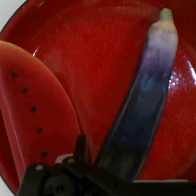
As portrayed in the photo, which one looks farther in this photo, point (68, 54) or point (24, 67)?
point (68, 54)

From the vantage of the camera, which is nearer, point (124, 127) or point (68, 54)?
point (124, 127)

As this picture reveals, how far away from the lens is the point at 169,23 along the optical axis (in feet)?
0.73

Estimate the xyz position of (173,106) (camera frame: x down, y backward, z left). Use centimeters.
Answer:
(0.8, -23.8, -7.2)

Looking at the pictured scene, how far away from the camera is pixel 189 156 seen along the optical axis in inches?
9.18

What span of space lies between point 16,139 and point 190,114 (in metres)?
0.16

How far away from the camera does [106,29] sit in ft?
0.83

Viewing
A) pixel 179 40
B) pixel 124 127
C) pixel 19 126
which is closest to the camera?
pixel 19 126

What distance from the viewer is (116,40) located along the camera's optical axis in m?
0.25

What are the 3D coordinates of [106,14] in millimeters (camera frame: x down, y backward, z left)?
(-84, -251, -9)

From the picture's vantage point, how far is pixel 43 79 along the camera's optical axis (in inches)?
8.35

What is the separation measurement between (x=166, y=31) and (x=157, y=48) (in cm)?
1.8

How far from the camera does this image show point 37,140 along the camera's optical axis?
0.19 metres

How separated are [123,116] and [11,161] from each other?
115 millimetres

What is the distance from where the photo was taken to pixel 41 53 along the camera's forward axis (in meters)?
0.26

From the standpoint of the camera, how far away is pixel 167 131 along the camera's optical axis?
23.7 centimetres

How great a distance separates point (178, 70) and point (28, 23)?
15.1 cm

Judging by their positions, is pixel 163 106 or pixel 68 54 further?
pixel 68 54

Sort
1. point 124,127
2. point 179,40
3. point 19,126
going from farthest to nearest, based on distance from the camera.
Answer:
point 179,40
point 124,127
point 19,126

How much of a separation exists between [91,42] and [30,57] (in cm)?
6.9

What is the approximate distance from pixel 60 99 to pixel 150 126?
0.267 ft

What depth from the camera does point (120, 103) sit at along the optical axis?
24.6cm

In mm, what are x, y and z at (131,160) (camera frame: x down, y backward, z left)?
(52, -207, -28)
